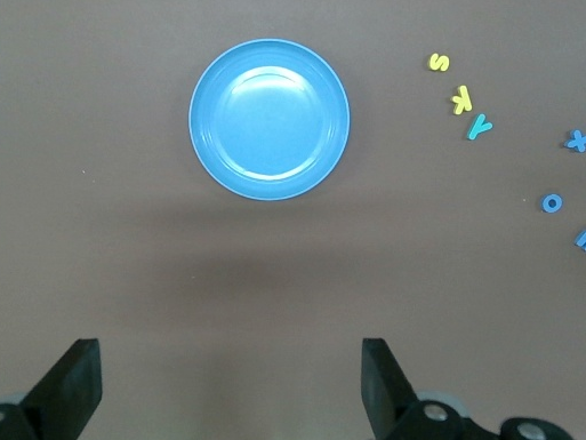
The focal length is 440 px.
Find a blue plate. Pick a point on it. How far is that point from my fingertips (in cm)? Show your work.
Where the fingertips would meet: at (232, 348), depth ~ 16.4 cm
Blue plate: at (269, 116), depth ~ 55.9 cm
Forward = object depth - fingertip depth = 55.9 - 16.4 = 39.5 cm
Right of the fingertips ~ 2.1 cm
Down from the fingertips ~ -14.4 cm
Total distance = sqrt(forward**2 + right**2 + down**2) = sqrt(39.5**2 + 2.1**2 + (-14.4)**2) = 42.1 cm
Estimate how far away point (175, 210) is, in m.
0.589
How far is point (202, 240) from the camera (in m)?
0.595
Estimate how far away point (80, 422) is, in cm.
13.2
